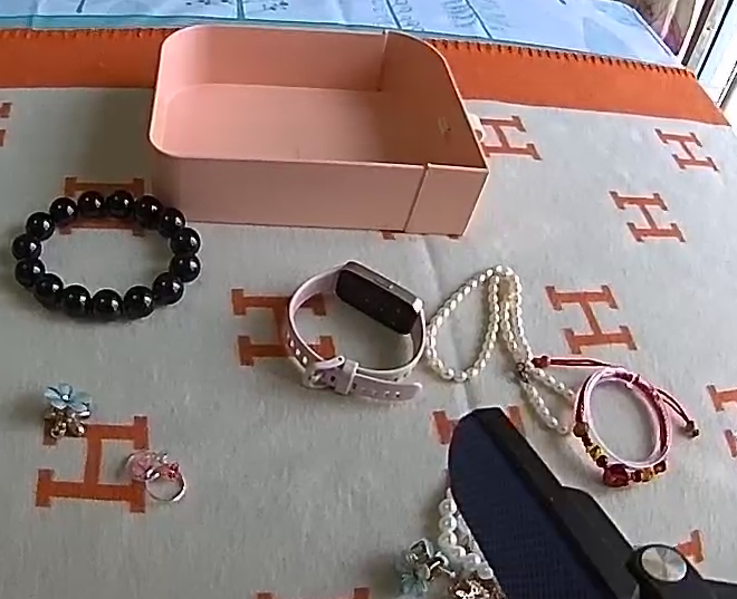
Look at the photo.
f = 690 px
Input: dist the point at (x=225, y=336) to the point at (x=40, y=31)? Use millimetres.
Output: Somewhere around 298 millimetres.
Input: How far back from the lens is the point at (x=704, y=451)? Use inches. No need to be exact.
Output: Its depth is about 13 inches.
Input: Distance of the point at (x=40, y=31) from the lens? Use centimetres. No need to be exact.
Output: Maybe 44 centimetres.
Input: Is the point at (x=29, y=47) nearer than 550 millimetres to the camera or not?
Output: yes
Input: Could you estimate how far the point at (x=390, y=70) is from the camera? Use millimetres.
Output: The camera is 441 millimetres from the point at (x=390, y=70).
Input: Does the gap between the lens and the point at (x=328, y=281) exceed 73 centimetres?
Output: no
